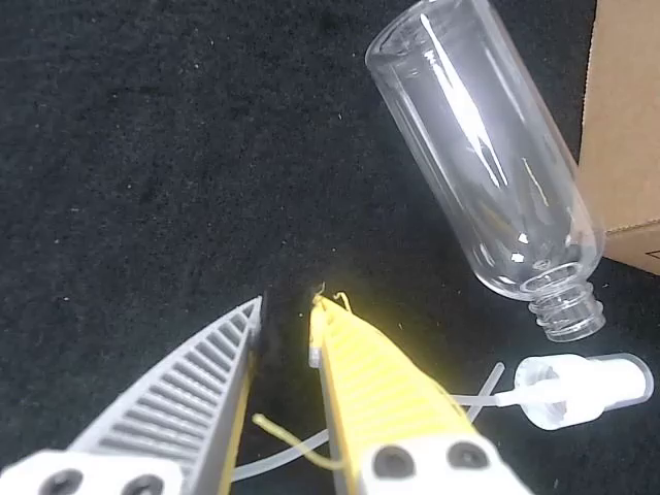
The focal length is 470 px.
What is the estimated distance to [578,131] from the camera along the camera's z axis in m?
0.194

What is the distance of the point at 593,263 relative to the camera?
5.73 inches

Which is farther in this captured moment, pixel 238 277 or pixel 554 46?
pixel 554 46

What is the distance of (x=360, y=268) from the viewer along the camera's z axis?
0.162 metres

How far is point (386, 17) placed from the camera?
0.183 meters

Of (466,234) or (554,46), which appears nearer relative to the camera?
(466,234)

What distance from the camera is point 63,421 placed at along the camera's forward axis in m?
0.134

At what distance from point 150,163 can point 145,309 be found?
47mm

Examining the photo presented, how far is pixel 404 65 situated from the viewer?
0.473ft

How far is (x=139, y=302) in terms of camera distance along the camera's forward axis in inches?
5.68

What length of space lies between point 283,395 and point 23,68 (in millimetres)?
133

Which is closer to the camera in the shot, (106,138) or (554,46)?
(106,138)

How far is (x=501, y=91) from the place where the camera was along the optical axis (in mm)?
144

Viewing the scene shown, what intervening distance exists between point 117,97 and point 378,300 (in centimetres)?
11.0

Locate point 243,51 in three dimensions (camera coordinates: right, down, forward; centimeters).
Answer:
(-2.7, -6.8, 16.7)

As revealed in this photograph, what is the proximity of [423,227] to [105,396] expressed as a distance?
11.7 centimetres

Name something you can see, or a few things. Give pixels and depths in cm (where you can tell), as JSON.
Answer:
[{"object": "brown cardboard box", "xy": [623, 124], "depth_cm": 17.2}, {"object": "black table", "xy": [135, 155], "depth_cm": 15.2}, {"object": "clear plastic bottle", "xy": [485, 166]}]

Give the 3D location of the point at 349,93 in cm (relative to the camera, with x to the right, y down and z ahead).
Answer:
(1.1, -5.5, 17.4)
